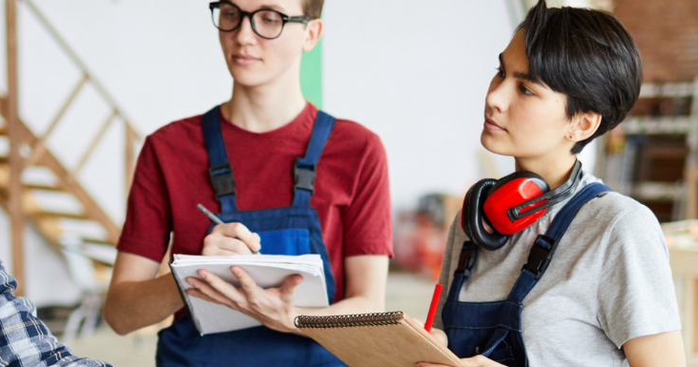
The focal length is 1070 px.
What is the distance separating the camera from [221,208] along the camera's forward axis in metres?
2.27

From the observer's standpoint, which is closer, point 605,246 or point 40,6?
point 605,246

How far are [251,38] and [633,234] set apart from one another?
916mm

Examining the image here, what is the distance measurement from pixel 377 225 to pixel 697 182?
37.5 feet

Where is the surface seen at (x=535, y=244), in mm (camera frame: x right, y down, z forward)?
(317, 104, 1829)

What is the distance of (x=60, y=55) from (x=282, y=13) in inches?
305

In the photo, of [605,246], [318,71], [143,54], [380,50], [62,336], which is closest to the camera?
[605,246]

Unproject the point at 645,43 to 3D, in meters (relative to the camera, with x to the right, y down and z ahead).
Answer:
(3.94, -1.86, 14.54)

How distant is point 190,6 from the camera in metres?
10.7

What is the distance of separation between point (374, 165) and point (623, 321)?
2.52ft

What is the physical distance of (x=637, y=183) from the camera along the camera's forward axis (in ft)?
46.0

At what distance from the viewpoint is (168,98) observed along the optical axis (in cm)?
1058

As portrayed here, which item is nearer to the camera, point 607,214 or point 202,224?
point 607,214

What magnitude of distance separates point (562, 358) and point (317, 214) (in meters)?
0.69

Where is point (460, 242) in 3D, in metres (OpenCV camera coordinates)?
(0.22, 0.12, 2.14)

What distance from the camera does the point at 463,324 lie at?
1911 mm

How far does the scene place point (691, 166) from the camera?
13.0m

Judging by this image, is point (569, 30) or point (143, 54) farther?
point (143, 54)

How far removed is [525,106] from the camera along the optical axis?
1877 mm

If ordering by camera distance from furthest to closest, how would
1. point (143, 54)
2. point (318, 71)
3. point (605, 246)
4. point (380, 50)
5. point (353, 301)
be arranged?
point (380, 50)
point (143, 54)
point (318, 71)
point (353, 301)
point (605, 246)

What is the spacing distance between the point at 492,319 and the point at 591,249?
0.22 m

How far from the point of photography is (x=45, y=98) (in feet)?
31.2

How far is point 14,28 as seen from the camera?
7797 millimetres
